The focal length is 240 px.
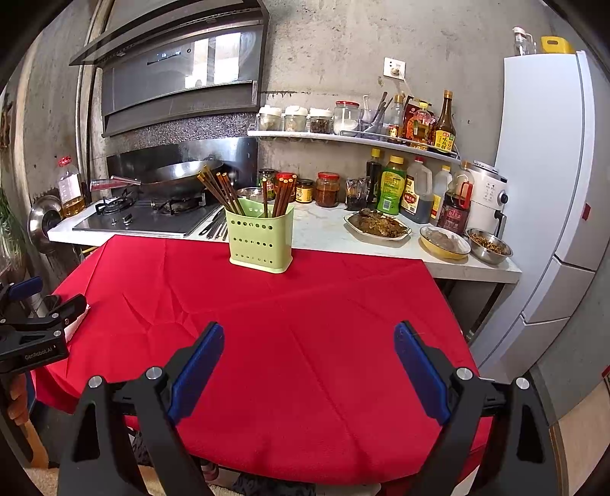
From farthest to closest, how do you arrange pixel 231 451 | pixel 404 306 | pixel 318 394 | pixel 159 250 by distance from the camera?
pixel 159 250 > pixel 404 306 > pixel 318 394 > pixel 231 451

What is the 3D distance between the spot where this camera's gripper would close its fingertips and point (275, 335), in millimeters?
264

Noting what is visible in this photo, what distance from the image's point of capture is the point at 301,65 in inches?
26.77

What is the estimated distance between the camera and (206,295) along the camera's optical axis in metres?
0.438

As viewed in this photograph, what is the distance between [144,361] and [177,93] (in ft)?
3.336

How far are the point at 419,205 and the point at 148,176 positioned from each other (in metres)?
1.115

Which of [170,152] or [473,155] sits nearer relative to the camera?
[473,155]

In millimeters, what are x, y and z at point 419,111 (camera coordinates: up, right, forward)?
(565, 422, 684)

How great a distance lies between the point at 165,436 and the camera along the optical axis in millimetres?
42

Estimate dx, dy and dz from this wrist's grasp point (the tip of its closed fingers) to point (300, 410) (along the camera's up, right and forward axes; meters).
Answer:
(-0.160, -0.011, 0.136)

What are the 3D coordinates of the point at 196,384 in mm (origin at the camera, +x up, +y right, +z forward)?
(-50, -45, 78)

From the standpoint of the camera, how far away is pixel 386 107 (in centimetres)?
68.4

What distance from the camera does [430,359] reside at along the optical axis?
7.9 cm

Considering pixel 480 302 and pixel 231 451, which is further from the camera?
pixel 480 302

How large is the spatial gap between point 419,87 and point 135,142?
1.343m

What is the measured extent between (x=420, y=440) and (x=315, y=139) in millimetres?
969

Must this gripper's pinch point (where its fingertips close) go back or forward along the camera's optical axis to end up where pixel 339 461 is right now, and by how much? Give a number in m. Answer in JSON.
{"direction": "forward", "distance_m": 0.075}

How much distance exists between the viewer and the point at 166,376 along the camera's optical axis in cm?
6.7

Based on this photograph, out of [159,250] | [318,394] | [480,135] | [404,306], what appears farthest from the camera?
[480,135]

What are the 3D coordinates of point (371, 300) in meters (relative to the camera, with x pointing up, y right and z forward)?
(-0.080, 0.129, 0.462)

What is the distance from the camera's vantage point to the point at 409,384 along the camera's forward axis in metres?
0.300

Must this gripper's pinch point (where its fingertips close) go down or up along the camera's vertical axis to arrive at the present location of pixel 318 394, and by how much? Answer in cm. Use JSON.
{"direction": "down", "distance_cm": 14.8}

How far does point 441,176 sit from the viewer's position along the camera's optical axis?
31.41 inches

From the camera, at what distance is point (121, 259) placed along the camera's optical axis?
0.506m

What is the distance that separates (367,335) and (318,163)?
743mm

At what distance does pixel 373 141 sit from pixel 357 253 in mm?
420
